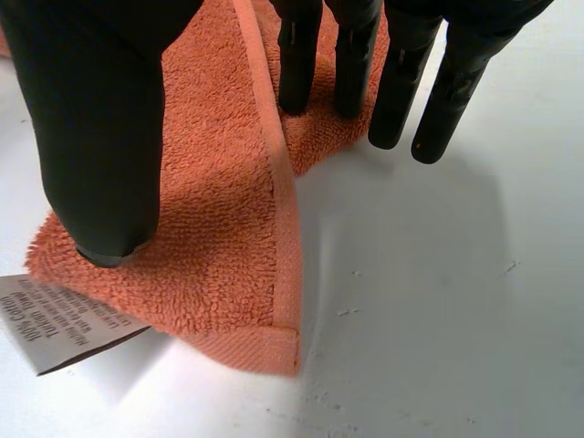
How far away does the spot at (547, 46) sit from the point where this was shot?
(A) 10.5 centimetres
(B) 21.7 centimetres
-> B
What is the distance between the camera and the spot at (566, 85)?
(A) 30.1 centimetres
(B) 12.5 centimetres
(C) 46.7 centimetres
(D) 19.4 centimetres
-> D
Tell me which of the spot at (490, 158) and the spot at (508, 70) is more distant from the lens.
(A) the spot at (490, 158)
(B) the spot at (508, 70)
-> B
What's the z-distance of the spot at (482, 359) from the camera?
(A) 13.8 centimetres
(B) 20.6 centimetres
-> A
